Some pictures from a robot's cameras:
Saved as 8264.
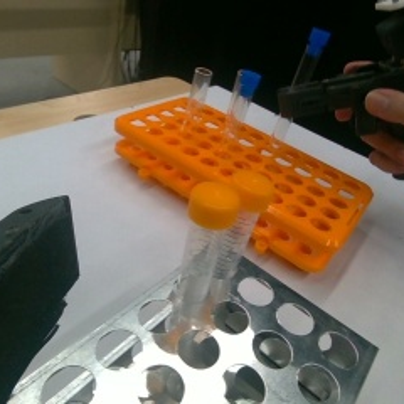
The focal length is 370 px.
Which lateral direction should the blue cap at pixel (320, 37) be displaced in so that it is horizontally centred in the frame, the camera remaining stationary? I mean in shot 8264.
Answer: left
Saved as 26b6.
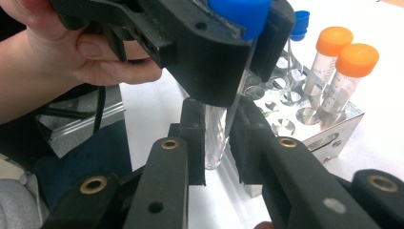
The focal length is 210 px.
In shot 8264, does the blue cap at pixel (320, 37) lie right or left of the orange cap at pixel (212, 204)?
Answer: right
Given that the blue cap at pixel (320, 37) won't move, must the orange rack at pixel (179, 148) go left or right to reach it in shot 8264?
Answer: right
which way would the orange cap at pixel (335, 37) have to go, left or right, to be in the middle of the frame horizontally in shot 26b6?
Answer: left
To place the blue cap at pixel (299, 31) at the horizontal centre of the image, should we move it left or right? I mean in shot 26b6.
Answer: left
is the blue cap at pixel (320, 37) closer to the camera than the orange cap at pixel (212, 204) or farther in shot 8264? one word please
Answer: farther
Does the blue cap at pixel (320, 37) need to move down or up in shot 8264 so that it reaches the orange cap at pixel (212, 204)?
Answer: down
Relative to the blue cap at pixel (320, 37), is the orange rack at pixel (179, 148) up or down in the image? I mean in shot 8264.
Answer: down
